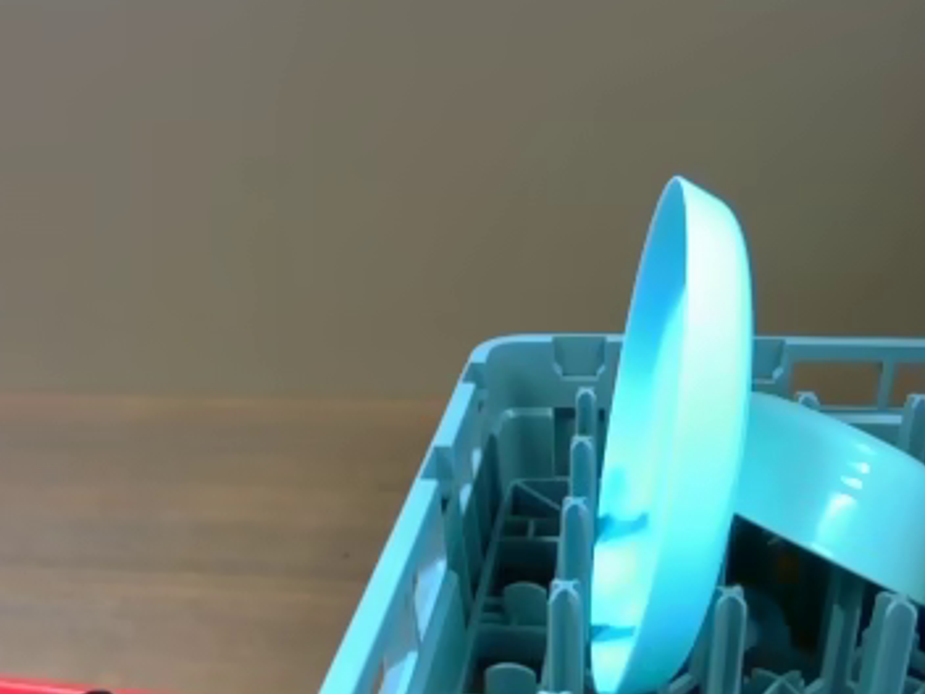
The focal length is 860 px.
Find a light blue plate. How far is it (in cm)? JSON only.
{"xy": [684, 369], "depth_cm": 22.6}
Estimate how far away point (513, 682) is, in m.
0.333
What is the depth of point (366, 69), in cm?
55.4
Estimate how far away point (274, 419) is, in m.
0.632
